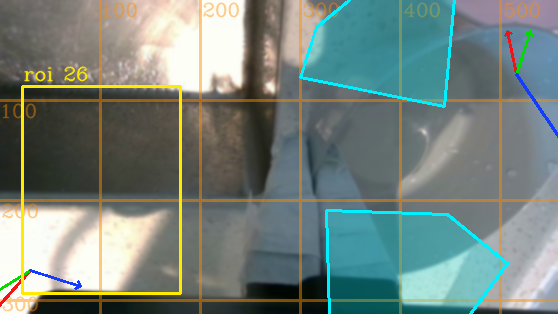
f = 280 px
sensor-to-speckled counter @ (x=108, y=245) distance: 19.2 cm
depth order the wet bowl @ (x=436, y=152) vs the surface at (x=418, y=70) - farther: the wet bowl @ (x=436, y=152)
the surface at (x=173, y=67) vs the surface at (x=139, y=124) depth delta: 6.3 cm
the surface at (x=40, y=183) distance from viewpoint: 19.8 cm
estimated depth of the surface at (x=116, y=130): 27.7 cm
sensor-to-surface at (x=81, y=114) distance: 30.4 cm
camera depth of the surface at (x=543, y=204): 17.9 cm
